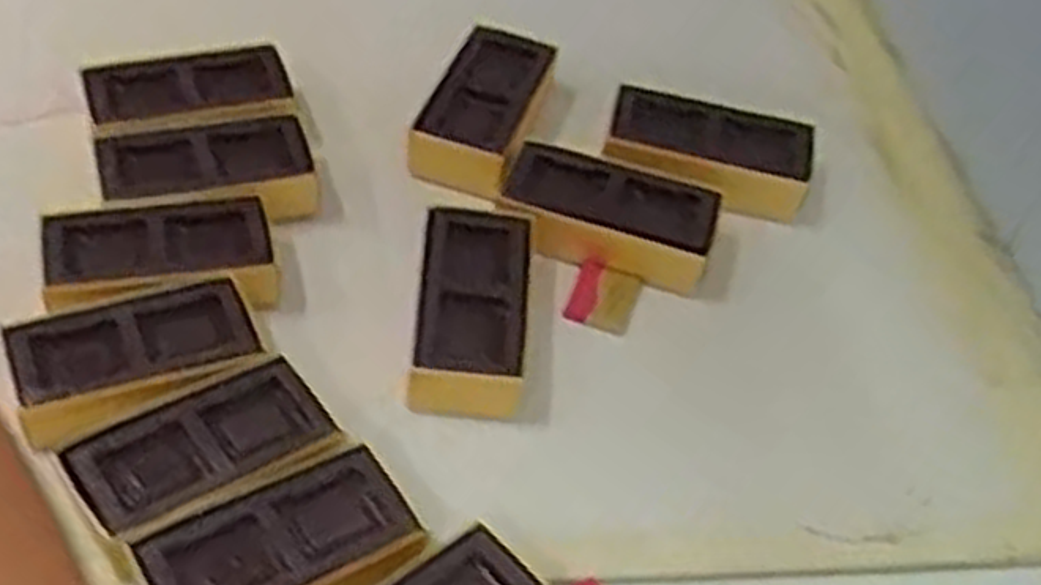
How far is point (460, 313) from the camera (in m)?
0.574
